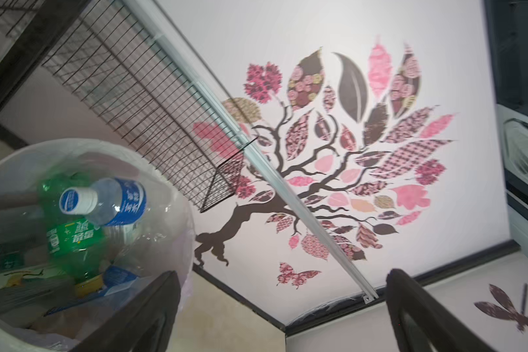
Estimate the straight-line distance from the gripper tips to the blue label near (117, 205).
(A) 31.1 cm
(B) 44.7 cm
(A) 31.1 cm
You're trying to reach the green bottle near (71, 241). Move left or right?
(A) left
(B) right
(A) left
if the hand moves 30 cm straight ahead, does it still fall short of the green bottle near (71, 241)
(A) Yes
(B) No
(B) No
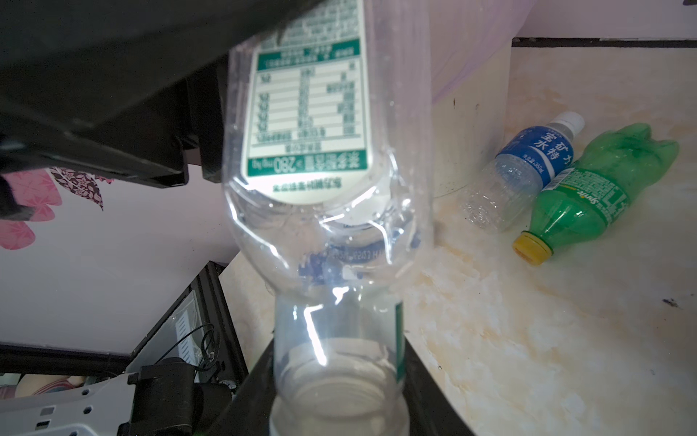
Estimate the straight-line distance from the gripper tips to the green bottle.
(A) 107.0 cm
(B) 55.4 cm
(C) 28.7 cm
(C) 28.7 cm
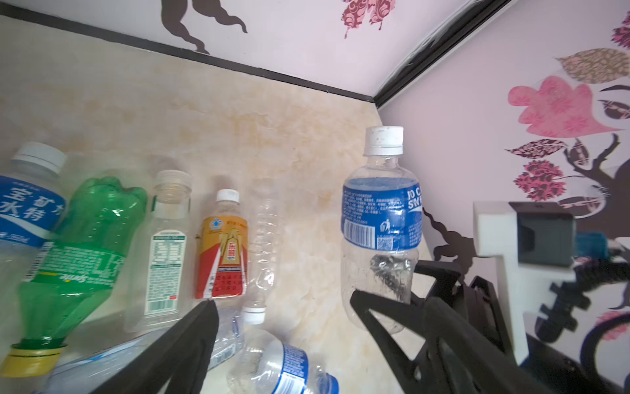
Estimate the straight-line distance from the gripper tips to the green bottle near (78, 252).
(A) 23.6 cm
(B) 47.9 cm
(A) 23.6 cm
